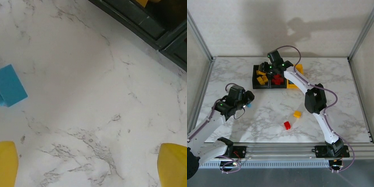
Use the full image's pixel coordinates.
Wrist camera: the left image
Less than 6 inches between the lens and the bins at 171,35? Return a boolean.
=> False
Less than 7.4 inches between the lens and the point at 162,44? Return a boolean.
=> False
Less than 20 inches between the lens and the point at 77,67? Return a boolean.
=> True
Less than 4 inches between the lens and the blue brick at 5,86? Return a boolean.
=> False
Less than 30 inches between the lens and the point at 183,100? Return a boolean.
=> True
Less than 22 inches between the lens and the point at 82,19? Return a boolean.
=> True
